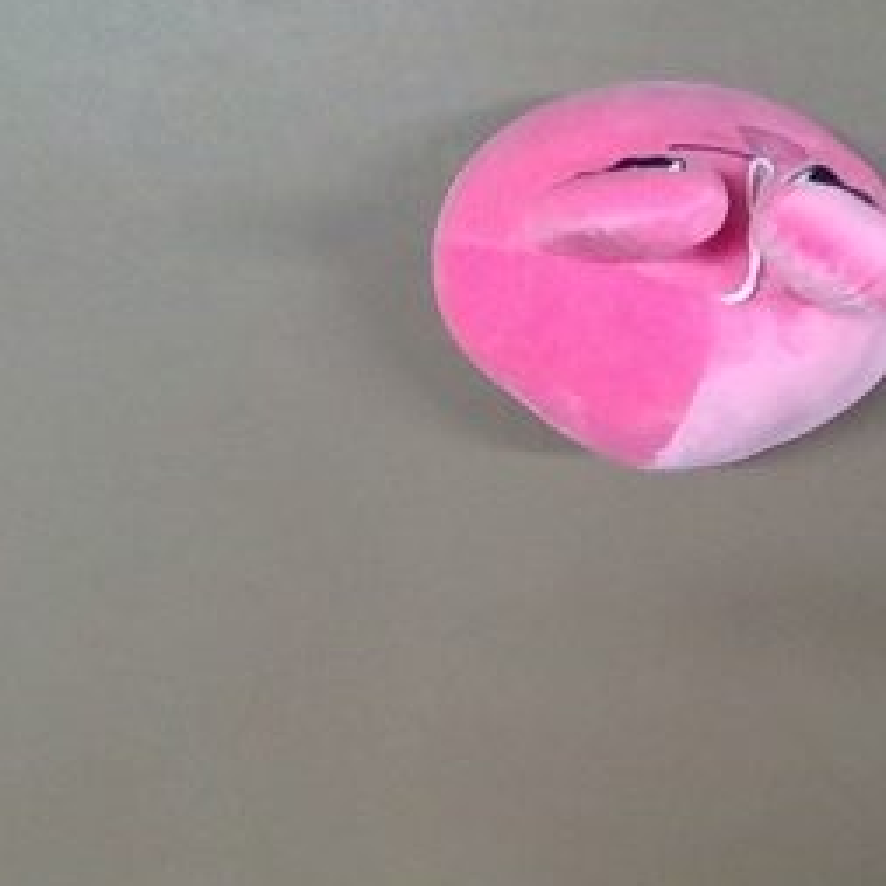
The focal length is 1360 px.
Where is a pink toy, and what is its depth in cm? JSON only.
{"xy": [674, 267], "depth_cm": 44.9}
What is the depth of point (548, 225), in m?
0.428
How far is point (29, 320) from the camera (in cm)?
62.3
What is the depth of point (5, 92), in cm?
59.9
